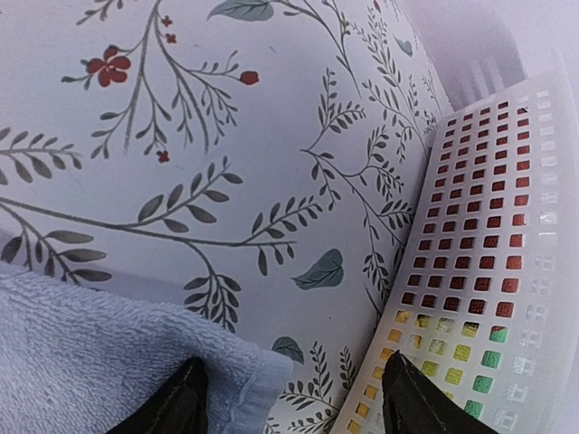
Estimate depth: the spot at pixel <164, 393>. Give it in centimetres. 6.8 cm
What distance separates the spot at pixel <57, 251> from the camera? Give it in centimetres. 6.7 cm
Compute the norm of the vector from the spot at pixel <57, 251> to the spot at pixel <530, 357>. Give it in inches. 6.2 in
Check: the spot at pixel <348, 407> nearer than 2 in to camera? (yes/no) no
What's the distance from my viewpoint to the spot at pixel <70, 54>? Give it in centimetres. 6.4 cm
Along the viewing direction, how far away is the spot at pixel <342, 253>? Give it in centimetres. 14.5 cm
